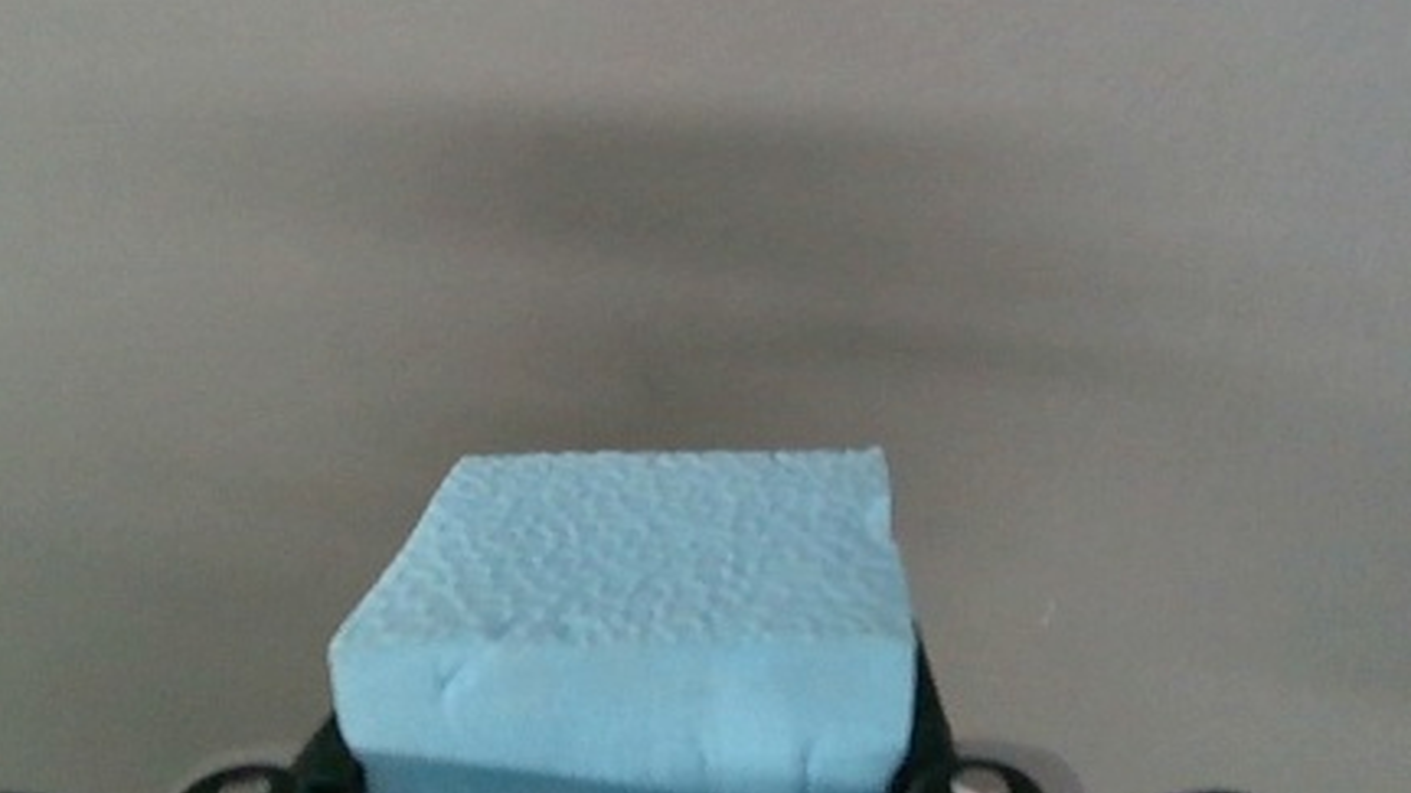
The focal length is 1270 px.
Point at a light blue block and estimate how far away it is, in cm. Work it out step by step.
Pixel: (625, 670)
Opposite edges: (347, 740), (906, 740)
Span in the image = 906 - 347 = 559 px
Actual span: about 5.5 cm
Distance = focal length * actual span / span in the image = 1270 * 5.5 / 559 = 12.5 cm
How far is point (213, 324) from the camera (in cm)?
36.5
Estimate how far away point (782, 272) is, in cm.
31.8
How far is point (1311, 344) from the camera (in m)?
0.29
